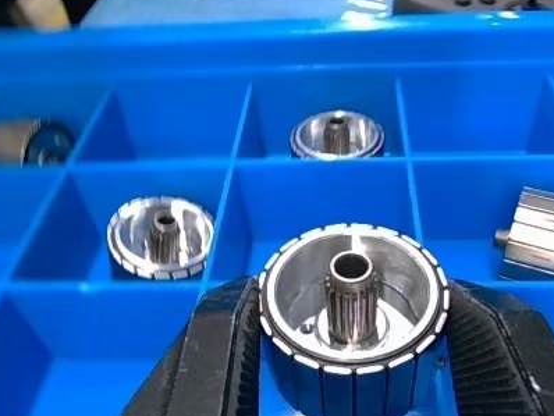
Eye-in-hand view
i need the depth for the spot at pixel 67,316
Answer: 0.146 m
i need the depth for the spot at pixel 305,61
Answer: 0.201 m
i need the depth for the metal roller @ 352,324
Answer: 0.091 m
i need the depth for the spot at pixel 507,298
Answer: 0.083 m
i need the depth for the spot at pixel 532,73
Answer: 0.192 m
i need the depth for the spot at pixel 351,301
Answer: 0.090 m
